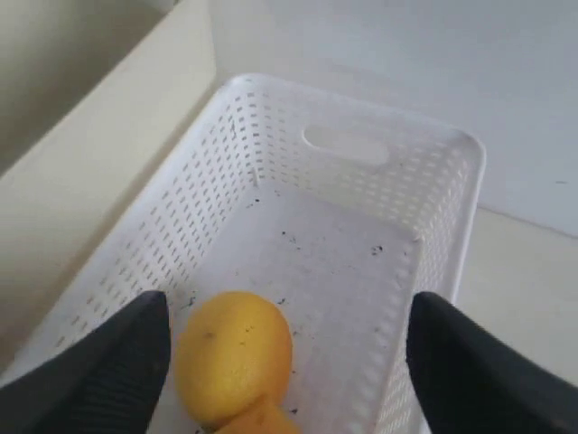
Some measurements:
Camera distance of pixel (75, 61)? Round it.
35 centimetres
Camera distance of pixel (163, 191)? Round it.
22 centimetres
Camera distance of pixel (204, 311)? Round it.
22 centimetres
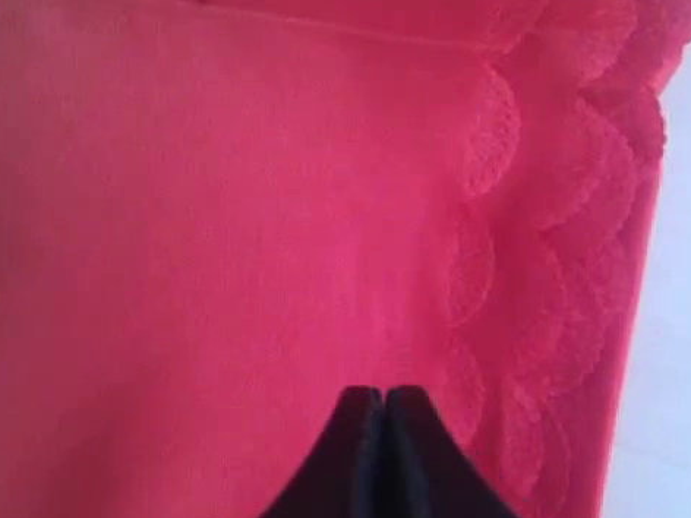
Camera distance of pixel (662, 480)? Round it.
18 centimetres
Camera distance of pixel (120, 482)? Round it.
22 centimetres
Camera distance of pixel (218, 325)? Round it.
21 centimetres
